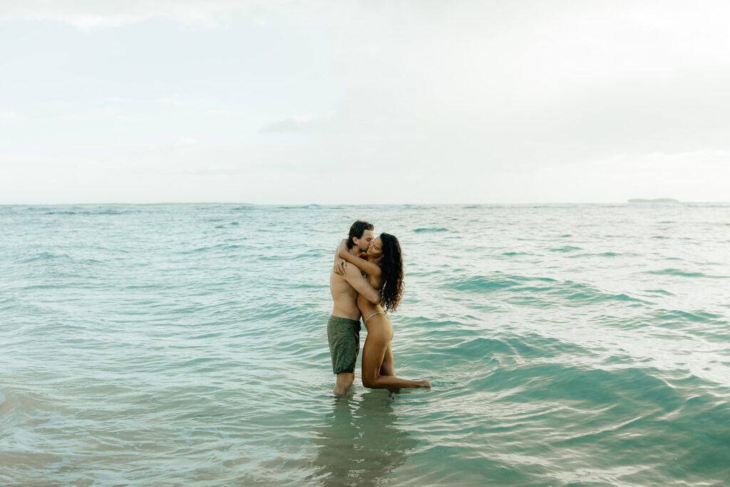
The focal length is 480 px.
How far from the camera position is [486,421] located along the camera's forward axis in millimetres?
5168

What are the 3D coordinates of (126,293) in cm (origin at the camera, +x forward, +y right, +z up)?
(1288, -635, -133)

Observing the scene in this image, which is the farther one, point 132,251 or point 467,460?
point 132,251

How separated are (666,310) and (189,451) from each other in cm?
919

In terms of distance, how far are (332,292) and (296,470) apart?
7.56 ft

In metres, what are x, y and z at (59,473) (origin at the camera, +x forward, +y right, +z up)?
(4.02, -2.54, -1.91)

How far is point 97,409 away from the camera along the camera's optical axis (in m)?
5.40

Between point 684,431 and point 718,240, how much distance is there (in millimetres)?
25728

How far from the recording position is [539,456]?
4383mm

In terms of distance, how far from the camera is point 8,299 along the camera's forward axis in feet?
38.9

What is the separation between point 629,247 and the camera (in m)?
22.2

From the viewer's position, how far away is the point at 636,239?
2639 centimetres

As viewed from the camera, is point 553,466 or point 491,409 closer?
point 553,466

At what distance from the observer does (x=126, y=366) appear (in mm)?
6918

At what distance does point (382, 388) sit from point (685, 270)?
13.1 m

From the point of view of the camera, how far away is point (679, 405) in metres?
5.30

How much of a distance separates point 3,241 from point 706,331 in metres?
34.3

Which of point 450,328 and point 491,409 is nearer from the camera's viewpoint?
point 491,409

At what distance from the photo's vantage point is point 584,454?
174 inches

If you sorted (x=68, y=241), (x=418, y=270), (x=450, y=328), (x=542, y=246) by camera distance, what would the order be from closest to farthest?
(x=450, y=328)
(x=418, y=270)
(x=542, y=246)
(x=68, y=241)

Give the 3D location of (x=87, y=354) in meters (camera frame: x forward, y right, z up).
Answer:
(7.46, -4.29, -1.72)

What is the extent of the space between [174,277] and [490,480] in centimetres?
1385

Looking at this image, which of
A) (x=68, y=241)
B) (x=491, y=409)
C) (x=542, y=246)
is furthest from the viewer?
(x=68, y=241)
